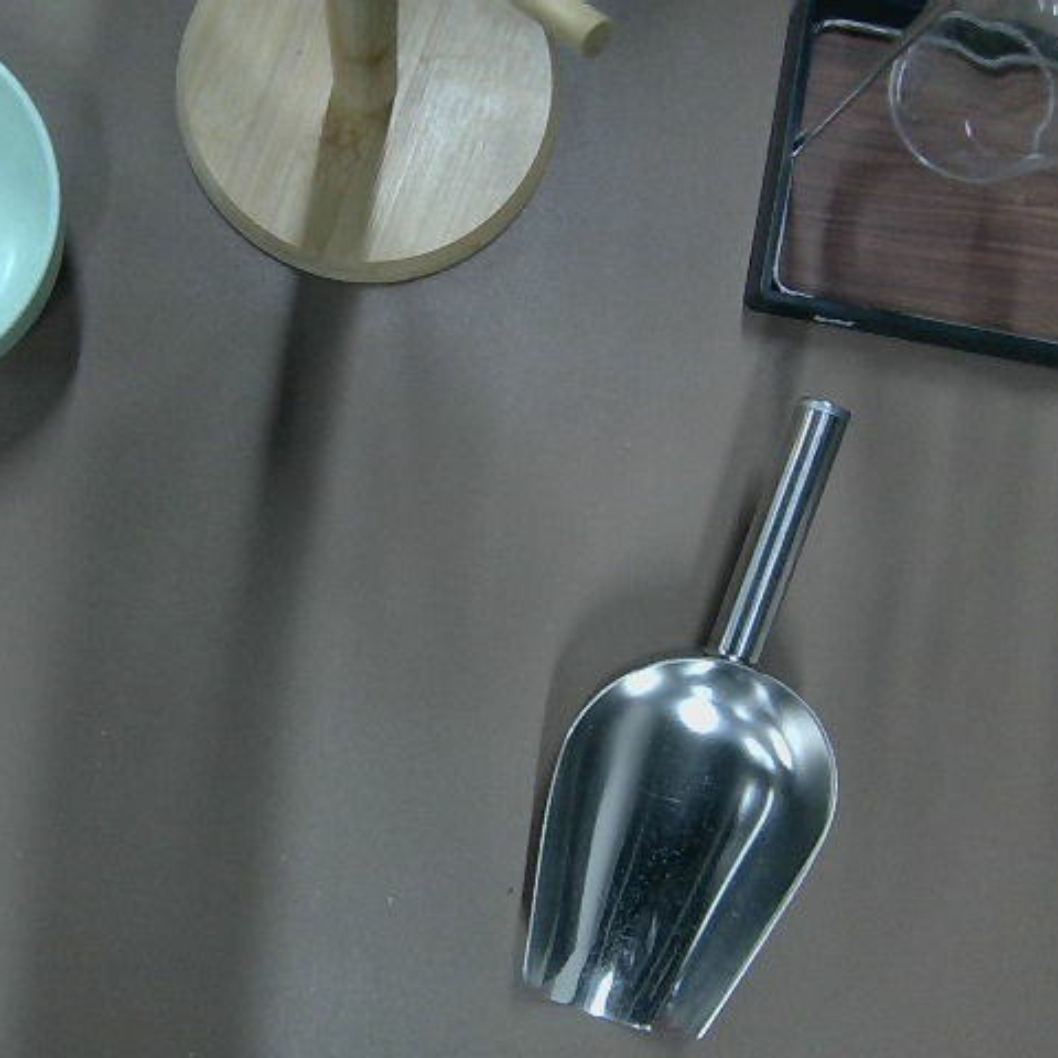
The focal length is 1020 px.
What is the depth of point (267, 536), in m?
0.39
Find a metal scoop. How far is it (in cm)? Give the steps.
Pixel: (691, 805)
Edges: (640, 670), (836, 785)
Apparent size = √((836 − 640)² + (785 − 670)²) = 227 px
Physical size ≈ 7.9 cm
Distance from the camera = focal length × physical size / apparent size = 1020 × 7.9 / 227 = 35.5 cm
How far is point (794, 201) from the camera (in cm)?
40.2
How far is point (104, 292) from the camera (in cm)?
39.6
